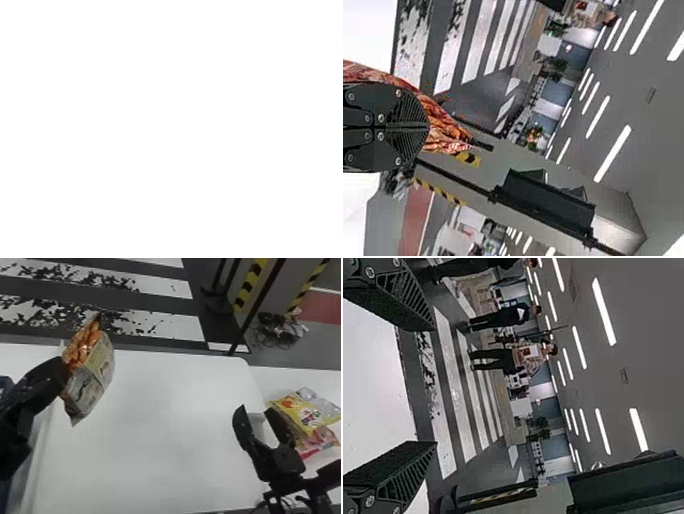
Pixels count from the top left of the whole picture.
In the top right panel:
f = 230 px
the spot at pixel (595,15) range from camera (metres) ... 3.79
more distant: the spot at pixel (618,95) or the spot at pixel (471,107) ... spot at pixel (618,95)
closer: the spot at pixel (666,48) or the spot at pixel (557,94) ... spot at pixel (666,48)
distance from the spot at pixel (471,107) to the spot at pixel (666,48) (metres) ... 3.47
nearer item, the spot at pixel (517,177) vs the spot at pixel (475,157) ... spot at pixel (517,177)
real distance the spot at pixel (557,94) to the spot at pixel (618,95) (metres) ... 9.85
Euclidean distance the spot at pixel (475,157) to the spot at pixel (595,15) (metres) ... 3.01
